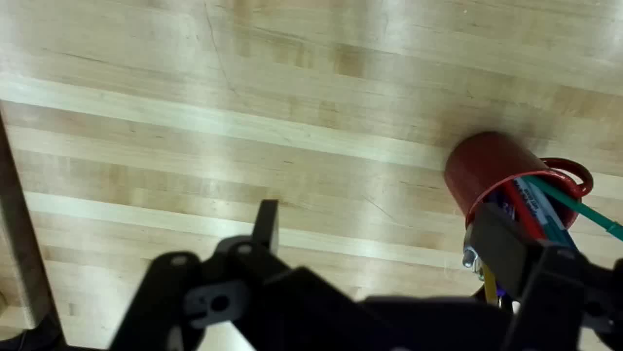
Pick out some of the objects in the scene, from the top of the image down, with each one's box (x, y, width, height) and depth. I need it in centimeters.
- red mug: [444, 132, 149, 97]; 31.4 cm
- green pen: [523, 176, 100, 65]; 29.3 cm
- teal marker: [528, 182, 49, 68]; 29.5 cm

